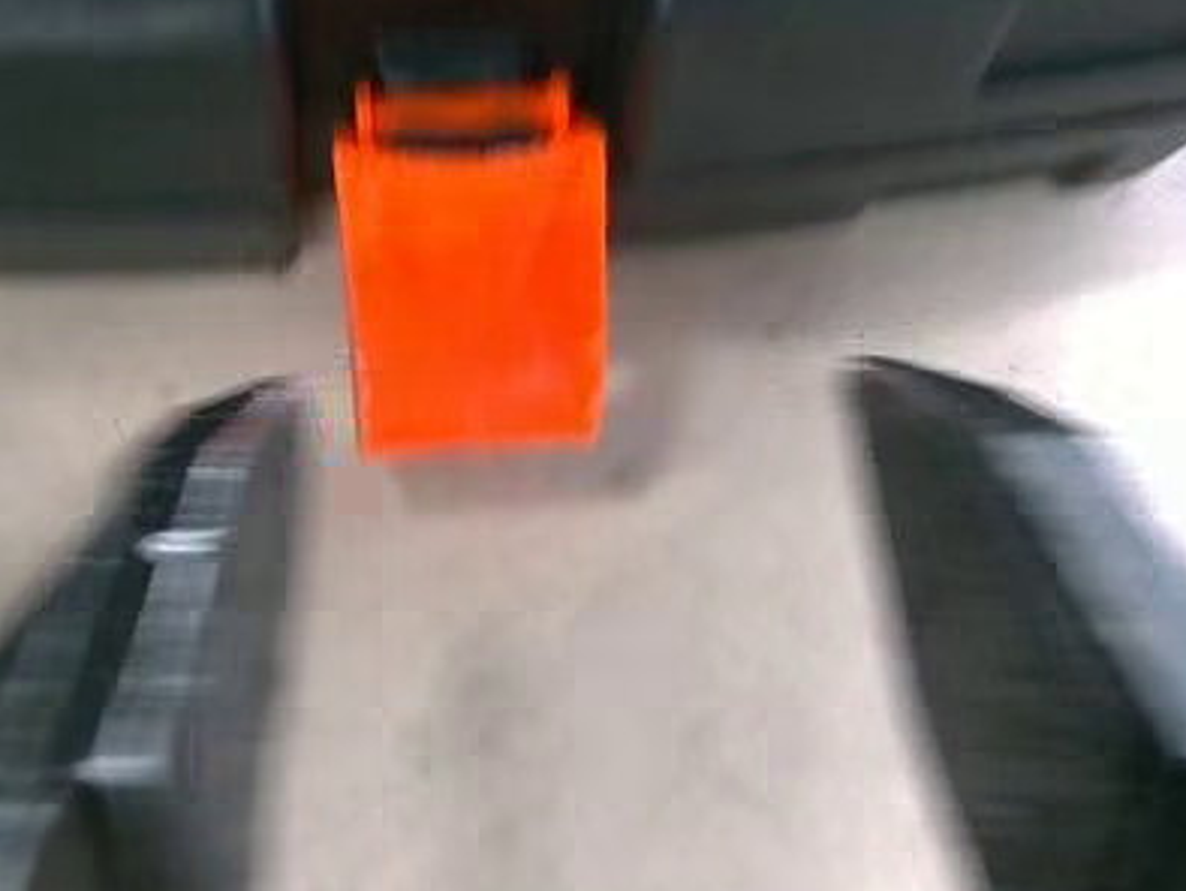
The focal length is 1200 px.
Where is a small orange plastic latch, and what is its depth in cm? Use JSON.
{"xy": [468, 185], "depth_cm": 12.5}
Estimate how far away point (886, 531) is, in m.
0.10
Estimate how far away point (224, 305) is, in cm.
15.1
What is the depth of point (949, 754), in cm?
8.1
